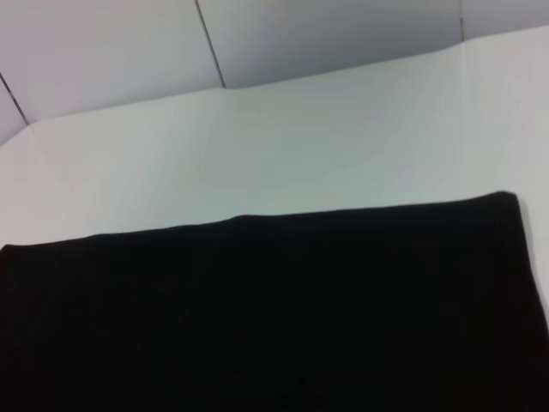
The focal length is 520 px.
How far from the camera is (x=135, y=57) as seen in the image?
2.842 ft

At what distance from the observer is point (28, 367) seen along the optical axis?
40.7 cm

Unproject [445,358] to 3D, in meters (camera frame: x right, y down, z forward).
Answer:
(0.099, 0.090, 0.314)

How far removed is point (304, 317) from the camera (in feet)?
1.221

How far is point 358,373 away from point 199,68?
65.9 cm

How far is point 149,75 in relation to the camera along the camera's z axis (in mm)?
882

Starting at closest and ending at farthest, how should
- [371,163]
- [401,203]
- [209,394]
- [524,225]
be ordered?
[209,394] < [524,225] < [401,203] < [371,163]

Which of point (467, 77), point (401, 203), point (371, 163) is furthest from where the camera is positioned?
point (467, 77)

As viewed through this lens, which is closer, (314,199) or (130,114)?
(314,199)

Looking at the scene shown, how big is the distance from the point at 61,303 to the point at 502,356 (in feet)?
1.193

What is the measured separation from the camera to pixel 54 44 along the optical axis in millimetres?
873

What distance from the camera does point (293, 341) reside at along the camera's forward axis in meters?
0.356

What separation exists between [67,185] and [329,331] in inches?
18.72

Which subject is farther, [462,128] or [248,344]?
[462,128]

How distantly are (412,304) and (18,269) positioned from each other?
402mm

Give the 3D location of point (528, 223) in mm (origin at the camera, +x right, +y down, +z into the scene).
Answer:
(189, 12, 398)

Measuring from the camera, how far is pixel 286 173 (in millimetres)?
566

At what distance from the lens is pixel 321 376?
1.068 feet

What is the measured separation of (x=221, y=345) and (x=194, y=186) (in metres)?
0.263

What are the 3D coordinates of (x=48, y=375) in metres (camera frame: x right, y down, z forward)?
(-0.174, 0.126, 0.395)

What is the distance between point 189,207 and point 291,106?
9.71 inches

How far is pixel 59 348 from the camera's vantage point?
1.370ft

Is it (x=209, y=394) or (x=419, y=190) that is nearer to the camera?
(x=209, y=394)
